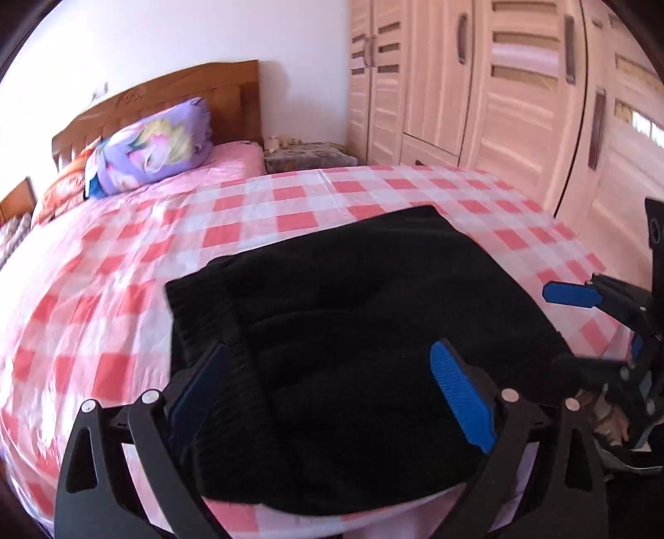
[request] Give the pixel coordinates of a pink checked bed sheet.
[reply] (125, 290)
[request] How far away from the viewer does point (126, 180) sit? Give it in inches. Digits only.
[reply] 34.2
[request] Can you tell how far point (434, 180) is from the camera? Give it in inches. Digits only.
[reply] 21.0
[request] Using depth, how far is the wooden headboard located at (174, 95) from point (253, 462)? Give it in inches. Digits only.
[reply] 73.5
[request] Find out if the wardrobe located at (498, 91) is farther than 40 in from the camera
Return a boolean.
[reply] False
